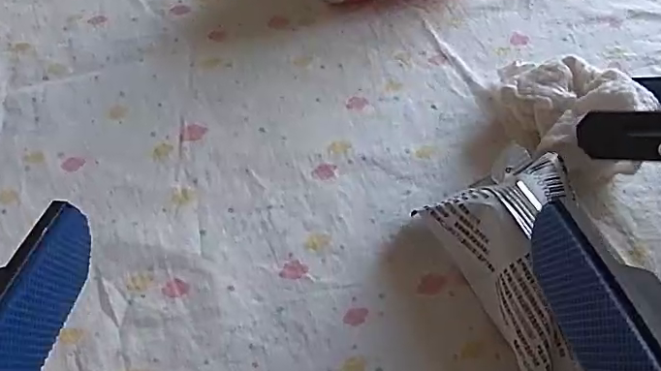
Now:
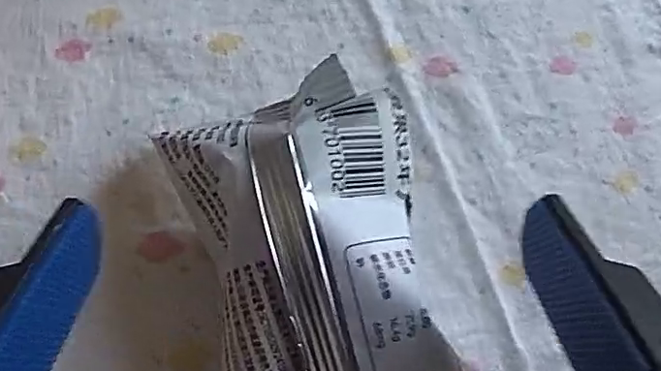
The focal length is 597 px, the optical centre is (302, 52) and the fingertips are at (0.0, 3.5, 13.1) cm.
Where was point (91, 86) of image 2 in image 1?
[348, 193]
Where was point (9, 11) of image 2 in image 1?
[262, 150]
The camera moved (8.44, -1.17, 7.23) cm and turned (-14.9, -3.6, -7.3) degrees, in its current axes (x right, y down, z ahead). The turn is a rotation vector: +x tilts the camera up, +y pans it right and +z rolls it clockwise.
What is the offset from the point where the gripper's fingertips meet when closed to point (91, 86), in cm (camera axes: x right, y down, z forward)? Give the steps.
Match in image 1: (348, 193)
Lens distortion: small
Without the rotation = (348, 193) rotated by (14.9, 3.6, 7.3) degrees = (376, 43)
Disparity in x = 376 - 91 = 285 px
Pixels from centre = 376 - 302 = 74 px
Depth = (focal length * move right - pixels from centre * move ahead) / disparity = (597 * 8.44 - 74 * 7.23) / 285 = (5038.68 - 535.02) / 285 = 4503.66 / 285 = 15.8 cm
Right of the camera: about -5.8 cm
Down from the camera: about 0.9 cm
Offset = (right, down, depth) - fingertips = (-5.8, 0.9, 15.8) - (0.0, 3.5, 13.1) = (-5.8, -2.6, 2.7) cm
Between the fingers? no
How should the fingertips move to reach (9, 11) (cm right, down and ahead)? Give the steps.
Match in image 1: (262, 150)
Lens distortion: too large to triangulate
Depth: about 16.1 cm
Right of the camera: about -8.7 cm
Down from the camera: about -1.2 cm
Offset = (right, down, depth) - fingertips = (-8.7, -1.2, 16.1) - (0.0, 3.5, 13.1) = (-8.7, -4.7, 3.0) cm
Between the fingers? no
